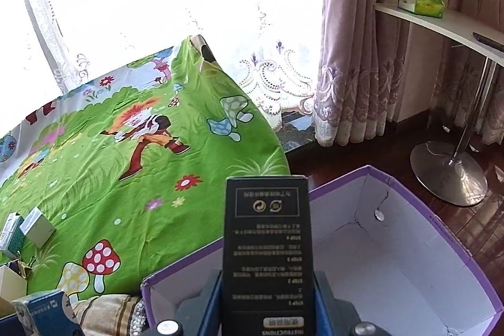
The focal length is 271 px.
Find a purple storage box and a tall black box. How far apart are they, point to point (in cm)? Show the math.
Purple storage box: pixel (430, 266), depth ≈ 28.2 cm
Tall black box: pixel (267, 266), depth ≈ 10.7 cm
Difference in the image plane ≈ 20.6 cm
Depth difference = 28.2 − 10.7 = 17.5 cm
Distance = √(difference in the image plane² + depth difference²) = √(20.6² + 17.5²) = 27.0 cm
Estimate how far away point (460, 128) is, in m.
1.175
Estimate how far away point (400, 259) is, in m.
0.334
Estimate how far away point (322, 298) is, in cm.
9.6
